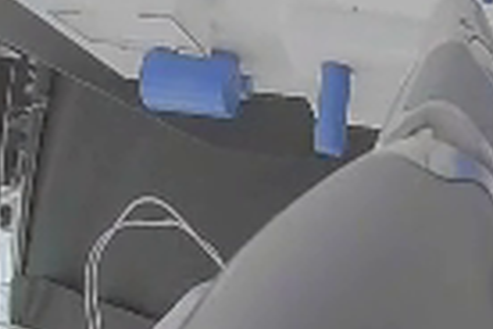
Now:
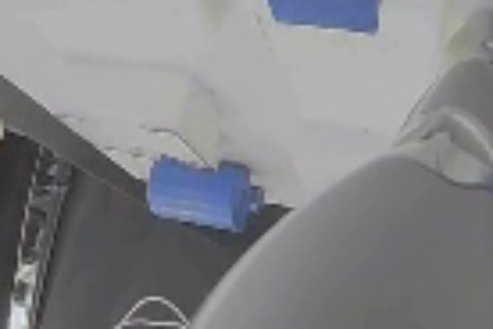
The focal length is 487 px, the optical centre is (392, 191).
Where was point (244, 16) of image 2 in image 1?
out of view
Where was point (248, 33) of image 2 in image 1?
out of view
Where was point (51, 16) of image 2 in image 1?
out of view
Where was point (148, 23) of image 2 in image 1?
out of view
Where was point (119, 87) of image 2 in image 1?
out of view
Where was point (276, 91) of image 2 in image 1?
out of view
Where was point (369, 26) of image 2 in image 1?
out of view
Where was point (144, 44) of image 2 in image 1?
out of view
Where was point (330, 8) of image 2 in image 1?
out of view
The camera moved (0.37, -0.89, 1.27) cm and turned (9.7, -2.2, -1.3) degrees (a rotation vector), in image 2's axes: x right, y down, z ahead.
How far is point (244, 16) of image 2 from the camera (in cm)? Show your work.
Match in image 1: out of view, so can't triangulate
Depth by eye ≈ 14.2 cm
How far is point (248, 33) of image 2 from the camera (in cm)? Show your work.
Match in image 1: out of view, so can't triangulate
Depth by eye ≈ 15.2 cm
